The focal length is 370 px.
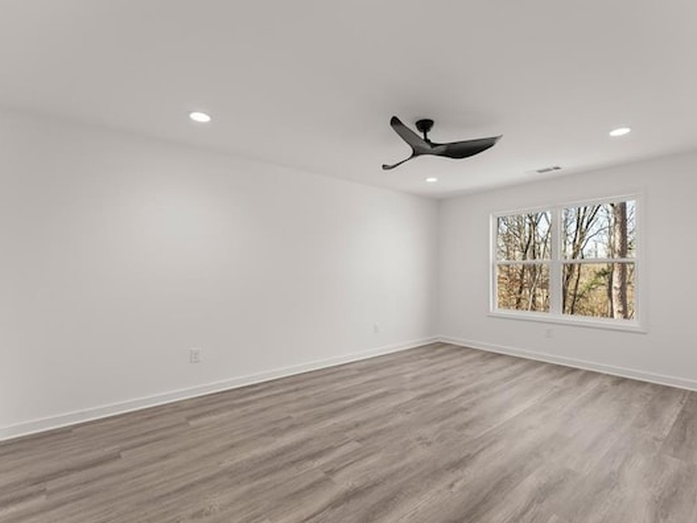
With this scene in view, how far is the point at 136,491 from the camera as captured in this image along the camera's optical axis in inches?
82.6

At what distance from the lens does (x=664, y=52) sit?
6.43 ft

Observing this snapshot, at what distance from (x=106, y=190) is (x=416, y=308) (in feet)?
14.0

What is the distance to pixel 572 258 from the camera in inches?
185

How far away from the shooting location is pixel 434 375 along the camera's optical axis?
4.16m

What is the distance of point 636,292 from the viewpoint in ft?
13.1

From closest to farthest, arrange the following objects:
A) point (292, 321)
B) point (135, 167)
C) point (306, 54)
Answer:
point (306, 54) → point (135, 167) → point (292, 321)

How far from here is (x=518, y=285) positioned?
530 centimetres

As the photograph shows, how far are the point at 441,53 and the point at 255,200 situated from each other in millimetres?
2637

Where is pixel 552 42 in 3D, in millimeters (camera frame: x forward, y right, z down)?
(1918, 1085, -1157)

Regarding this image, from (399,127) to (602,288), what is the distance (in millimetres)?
3574

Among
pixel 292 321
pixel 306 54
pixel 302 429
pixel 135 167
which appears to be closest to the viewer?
pixel 306 54

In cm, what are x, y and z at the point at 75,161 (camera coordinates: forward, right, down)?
(315, -222, -81)

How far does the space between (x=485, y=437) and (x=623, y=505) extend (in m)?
0.90

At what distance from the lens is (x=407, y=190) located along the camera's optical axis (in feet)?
18.1

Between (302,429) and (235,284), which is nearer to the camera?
(302,429)

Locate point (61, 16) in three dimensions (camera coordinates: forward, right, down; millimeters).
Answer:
(1857, -1369, -1170)

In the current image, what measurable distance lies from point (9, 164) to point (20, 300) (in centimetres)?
102

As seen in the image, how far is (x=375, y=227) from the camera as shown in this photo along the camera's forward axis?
5.25m

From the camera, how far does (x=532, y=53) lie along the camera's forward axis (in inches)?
79.6

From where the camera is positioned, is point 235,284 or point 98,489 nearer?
point 98,489

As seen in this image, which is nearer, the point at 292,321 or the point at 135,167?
the point at 135,167

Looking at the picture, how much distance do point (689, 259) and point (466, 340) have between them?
9.66ft
